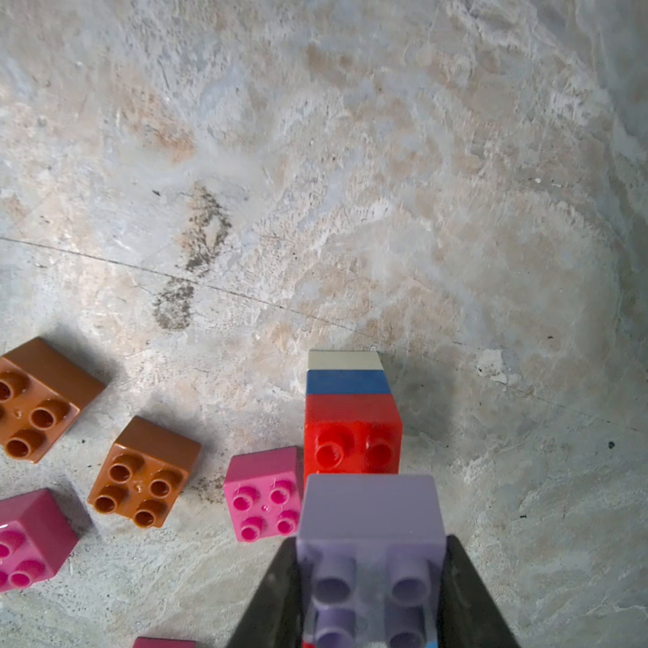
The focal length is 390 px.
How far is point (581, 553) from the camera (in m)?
0.236
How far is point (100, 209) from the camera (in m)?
0.143
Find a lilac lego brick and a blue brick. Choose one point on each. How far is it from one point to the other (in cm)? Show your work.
Lilac lego brick: at (370, 542), depth: about 7.9 cm
Blue brick: at (328, 382), depth: about 14.6 cm
Gap in the image plane: about 2.8 cm
Depth gap = 14.6 - 7.9 = 6.7 cm
Straight-line distance = sqrt(gap in the image plane^2 + depth gap^2) = sqrt(2.8^2 + 6.7^2) = 7.3 cm
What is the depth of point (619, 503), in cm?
22.7
